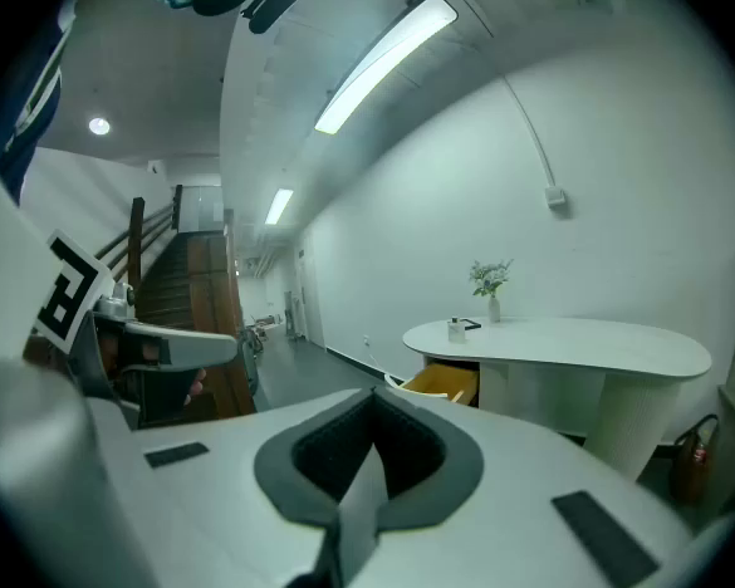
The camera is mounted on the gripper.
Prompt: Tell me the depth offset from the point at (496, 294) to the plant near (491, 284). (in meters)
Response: -0.2 m

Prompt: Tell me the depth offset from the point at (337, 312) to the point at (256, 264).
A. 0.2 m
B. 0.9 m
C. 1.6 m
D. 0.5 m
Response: C. 1.6 m

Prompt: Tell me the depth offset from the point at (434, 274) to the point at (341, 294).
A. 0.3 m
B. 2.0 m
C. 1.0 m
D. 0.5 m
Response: C. 1.0 m

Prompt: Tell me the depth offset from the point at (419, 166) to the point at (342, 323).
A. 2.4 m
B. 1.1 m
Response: B. 1.1 m

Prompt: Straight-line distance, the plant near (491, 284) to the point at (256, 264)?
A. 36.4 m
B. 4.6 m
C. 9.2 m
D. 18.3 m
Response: B. 4.6 m

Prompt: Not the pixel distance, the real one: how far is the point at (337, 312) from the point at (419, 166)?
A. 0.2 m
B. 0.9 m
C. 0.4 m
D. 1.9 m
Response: D. 1.9 m

